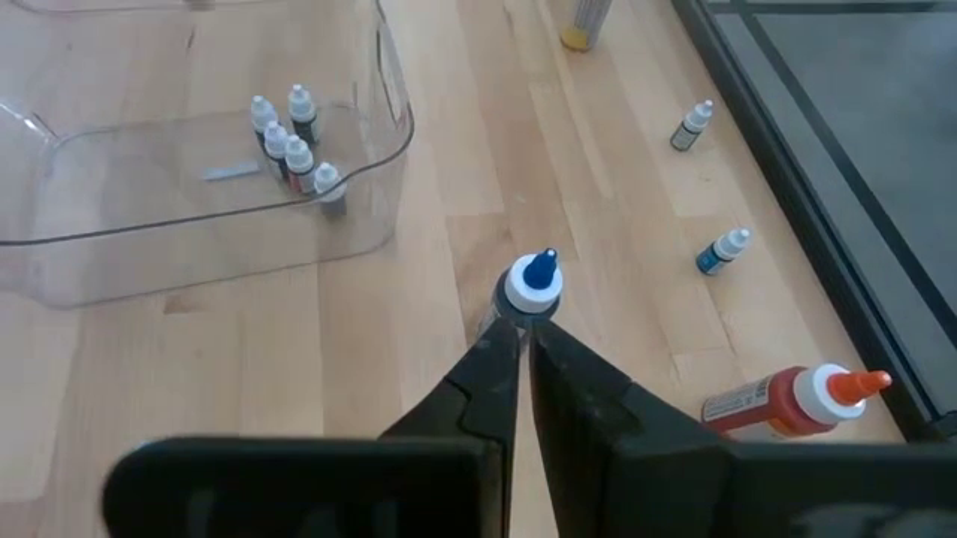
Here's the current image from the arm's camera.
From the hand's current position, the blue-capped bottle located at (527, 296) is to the right.
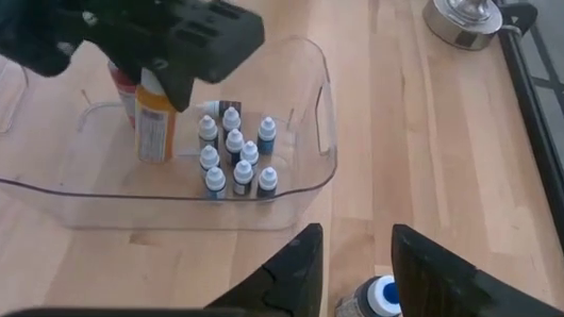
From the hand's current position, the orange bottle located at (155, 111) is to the left.
